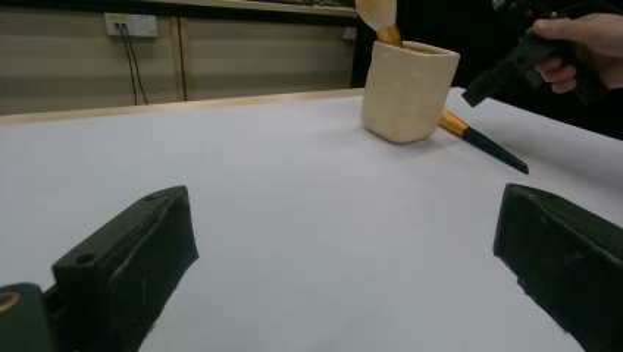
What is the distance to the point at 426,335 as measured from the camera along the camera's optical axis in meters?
0.18

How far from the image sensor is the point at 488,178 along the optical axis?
348 millimetres

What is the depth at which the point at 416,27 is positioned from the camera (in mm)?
1273

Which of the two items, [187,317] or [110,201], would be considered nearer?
[187,317]

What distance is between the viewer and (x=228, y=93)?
5.252 ft

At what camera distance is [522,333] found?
18.7cm

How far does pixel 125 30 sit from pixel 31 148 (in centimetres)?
115.3

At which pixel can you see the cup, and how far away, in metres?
(407, 91), 0.357 metres

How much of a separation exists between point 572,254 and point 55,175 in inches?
13.21

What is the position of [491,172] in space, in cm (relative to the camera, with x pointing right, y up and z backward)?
(20.4, 0.5, -36.1)

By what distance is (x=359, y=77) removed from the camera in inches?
59.63

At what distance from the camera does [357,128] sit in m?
0.43

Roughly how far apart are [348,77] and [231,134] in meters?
1.71

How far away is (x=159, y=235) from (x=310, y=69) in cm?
180.6

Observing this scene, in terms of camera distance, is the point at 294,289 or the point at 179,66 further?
the point at 179,66

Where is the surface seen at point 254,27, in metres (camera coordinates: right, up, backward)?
(-0.269, 0.706, -1.498)

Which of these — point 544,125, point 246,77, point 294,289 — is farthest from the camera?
point 246,77

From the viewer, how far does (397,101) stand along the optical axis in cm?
36.8
